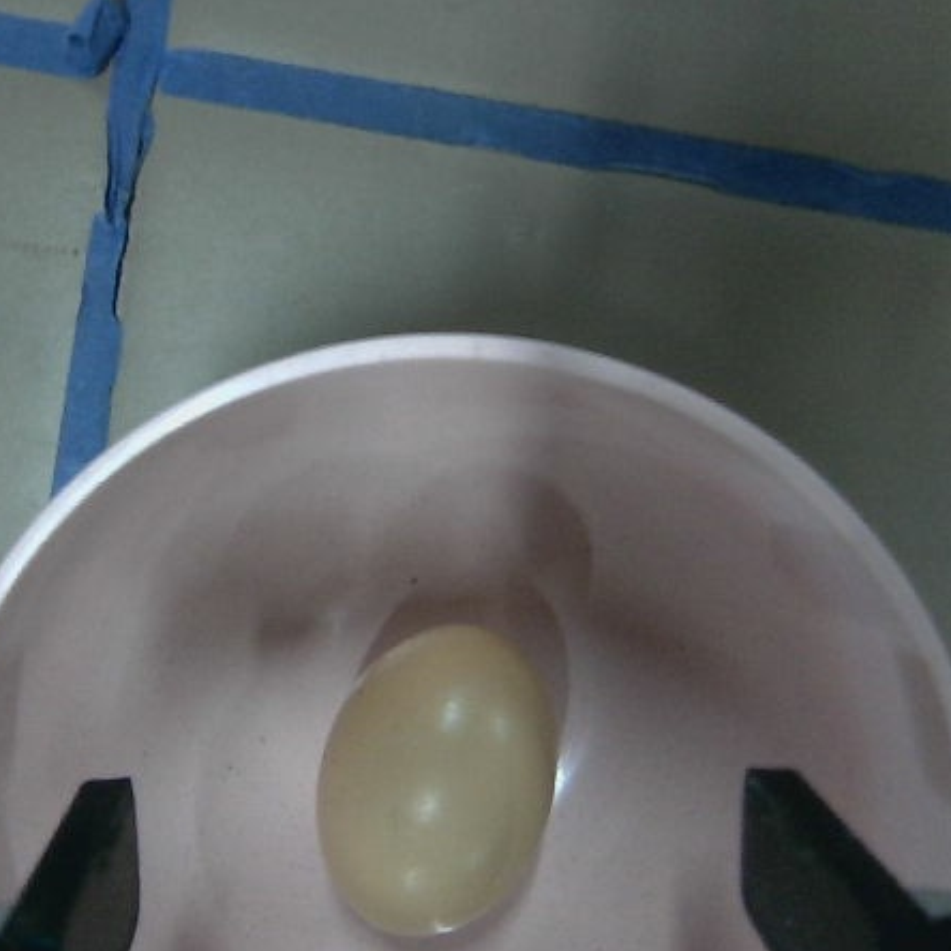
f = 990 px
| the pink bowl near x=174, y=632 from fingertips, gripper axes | Left by 5 cm / up by 2 cm / forward by 3 cm. |
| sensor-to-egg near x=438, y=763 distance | 17 cm. |
